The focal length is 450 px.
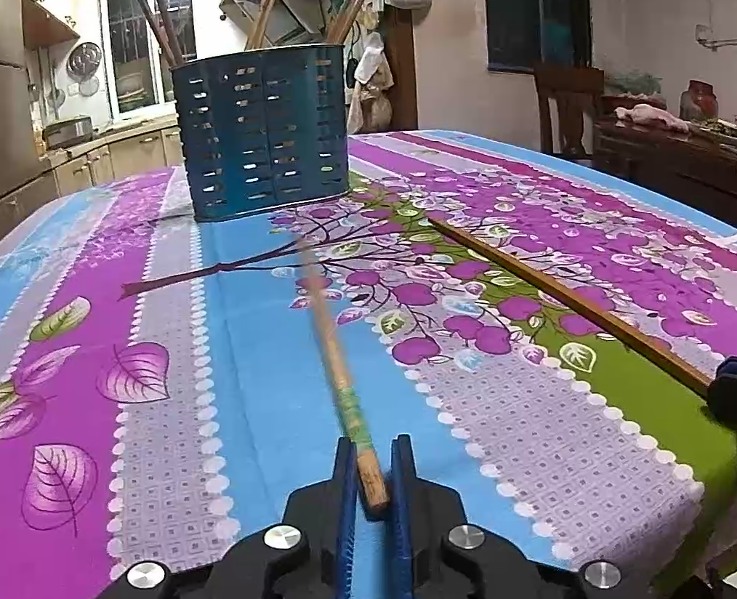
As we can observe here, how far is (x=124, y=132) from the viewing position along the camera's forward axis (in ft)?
8.45

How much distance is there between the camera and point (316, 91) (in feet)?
1.14

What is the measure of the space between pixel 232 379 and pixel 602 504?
0.14 meters

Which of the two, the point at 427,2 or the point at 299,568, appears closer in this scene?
the point at 299,568

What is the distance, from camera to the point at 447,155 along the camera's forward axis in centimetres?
56.4

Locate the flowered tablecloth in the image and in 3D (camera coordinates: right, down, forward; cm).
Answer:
[96, 390], at (-12.0, 3.8, 16.8)

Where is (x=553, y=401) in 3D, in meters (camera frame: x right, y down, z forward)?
(0.067, 0.036, 0.149)

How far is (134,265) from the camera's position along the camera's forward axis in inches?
11.60

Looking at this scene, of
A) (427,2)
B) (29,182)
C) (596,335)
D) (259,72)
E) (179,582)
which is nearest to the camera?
(179,582)

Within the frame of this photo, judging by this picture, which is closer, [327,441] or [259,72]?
[327,441]

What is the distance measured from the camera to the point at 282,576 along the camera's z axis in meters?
0.07

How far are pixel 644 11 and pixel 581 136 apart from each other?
877mm

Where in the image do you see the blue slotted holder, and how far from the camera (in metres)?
(267, 132), 0.347 metres

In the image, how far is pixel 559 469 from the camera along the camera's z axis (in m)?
0.12

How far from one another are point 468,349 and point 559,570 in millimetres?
120

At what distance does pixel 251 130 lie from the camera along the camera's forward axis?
342 millimetres

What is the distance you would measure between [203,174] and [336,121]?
0.399 ft

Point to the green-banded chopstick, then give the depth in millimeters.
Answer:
[340, 376], 164 millimeters

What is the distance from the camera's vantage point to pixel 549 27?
1.78 metres

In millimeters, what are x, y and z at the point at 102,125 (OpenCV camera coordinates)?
(-2006, -1363, 2789)
